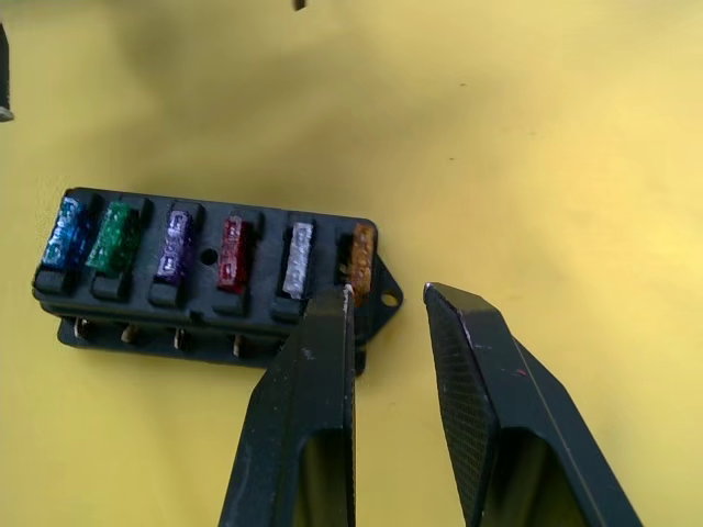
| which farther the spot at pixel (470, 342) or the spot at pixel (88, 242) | The spot at pixel (88, 242) |
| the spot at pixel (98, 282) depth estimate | 0.115 m |
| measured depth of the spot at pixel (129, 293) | 0.118 m |
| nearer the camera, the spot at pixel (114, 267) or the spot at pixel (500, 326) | The spot at pixel (500, 326) |
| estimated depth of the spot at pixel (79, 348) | 0.135 m |
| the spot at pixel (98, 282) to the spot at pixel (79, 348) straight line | 0.034 m |
